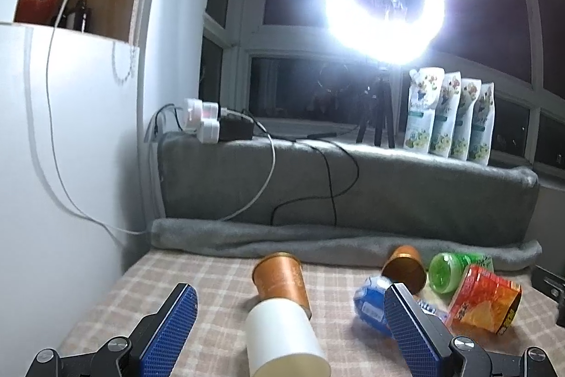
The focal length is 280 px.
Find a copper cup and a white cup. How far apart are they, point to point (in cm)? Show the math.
Copper cup: at (277, 275), depth ≈ 35.1 cm
White cup: at (290, 368), depth ≈ 21.4 cm
Offset in the image plane ≈ 5.5 cm
Depth offset = 35.1 - 21.4 = 13.7 cm
Total distance = √(offset in the image plane² + depth offset²) = √(5.5² + 13.7²) = 14.8 cm
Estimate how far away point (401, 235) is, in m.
0.518
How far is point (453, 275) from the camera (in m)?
0.383
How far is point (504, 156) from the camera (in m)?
1.180
